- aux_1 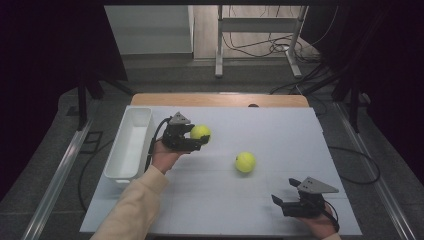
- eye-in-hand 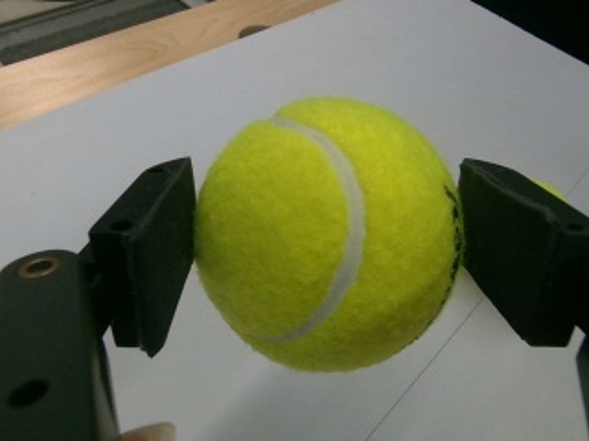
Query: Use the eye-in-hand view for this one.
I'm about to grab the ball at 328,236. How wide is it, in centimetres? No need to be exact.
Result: 6
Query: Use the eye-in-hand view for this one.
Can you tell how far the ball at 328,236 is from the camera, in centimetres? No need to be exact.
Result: 8
